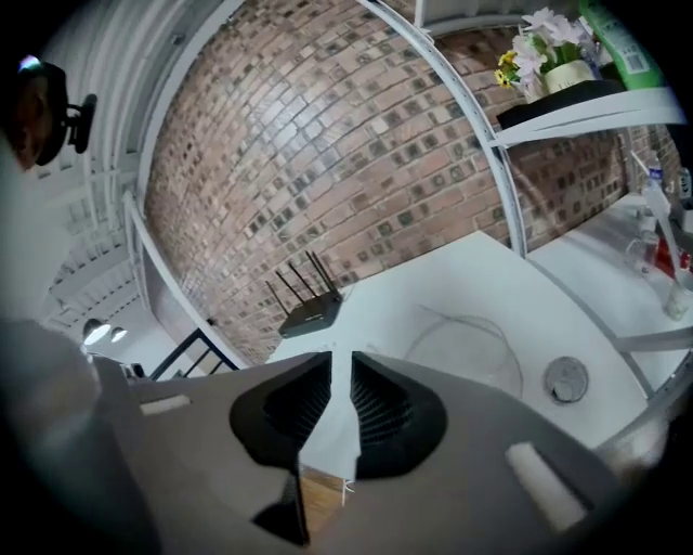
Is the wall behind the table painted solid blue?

No, it's reddish-brown brick.

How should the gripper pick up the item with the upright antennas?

Grip it by its body rather than its thin antennas, so they don't bend or snap.

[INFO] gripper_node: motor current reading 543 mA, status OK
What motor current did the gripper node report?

The gripper node reported a motor current of 543 mA.

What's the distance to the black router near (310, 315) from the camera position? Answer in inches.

21.7 inches

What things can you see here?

Router, flowers in a pot, green container, shelves, table, round item, brick wall, lamps.

